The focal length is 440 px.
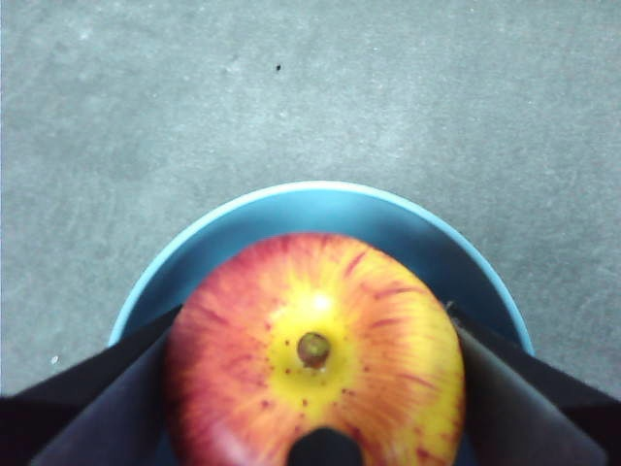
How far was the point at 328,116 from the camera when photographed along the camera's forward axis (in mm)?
215

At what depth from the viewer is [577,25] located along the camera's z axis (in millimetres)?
227

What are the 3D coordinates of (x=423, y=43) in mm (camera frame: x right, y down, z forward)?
(54, -98, 227)

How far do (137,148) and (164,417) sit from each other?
0.147m

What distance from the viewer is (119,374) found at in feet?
0.287

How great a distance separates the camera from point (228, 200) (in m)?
0.202

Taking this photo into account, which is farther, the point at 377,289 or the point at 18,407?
the point at 377,289

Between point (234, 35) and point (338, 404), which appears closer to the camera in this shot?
point (338, 404)

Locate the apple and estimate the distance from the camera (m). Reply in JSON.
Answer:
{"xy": [316, 354], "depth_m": 0.086}

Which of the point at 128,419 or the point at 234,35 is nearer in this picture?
the point at 128,419

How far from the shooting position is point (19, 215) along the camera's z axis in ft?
0.666

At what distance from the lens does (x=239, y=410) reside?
8.3cm

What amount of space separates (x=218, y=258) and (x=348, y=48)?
13.9 cm

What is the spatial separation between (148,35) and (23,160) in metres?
0.091

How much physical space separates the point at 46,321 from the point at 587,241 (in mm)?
234

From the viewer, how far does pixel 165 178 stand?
20.7cm

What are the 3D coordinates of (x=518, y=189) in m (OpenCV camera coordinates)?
(0.090, -0.019, 0.198)

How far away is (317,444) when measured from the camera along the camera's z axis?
71 mm
